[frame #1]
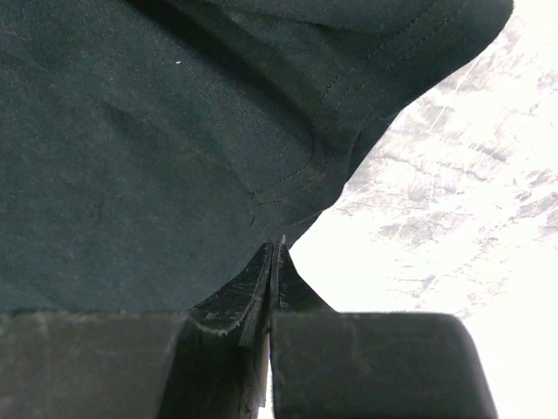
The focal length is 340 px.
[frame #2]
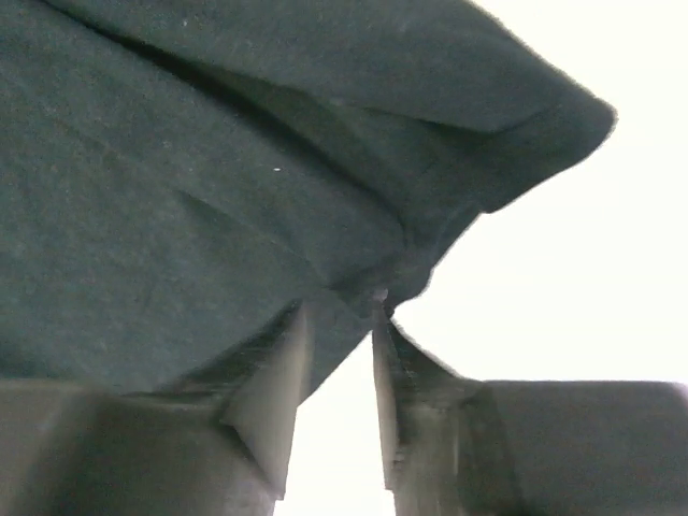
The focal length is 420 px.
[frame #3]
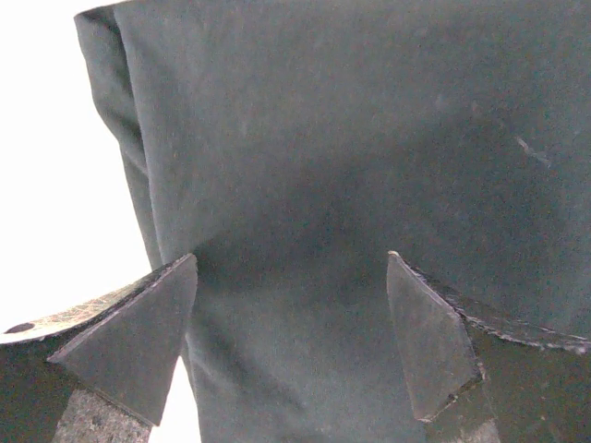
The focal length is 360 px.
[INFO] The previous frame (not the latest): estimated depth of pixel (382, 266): 16.8 cm.
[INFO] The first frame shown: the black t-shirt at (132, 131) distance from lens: 14.7 cm.
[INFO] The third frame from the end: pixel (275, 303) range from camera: 8.4 cm.
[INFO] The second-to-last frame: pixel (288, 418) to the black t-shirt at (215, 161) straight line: 8.2 cm.
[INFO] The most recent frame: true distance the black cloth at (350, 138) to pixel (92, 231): 13.2 cm.
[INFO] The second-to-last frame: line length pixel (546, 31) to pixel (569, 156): 4.9 cm.
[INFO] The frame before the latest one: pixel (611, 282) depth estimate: 20.7 cm.
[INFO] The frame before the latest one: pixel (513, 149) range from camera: 12.0 cm.
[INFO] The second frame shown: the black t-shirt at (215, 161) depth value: 13.5 cm.
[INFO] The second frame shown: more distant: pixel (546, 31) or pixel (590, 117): Pixel (546, 31).
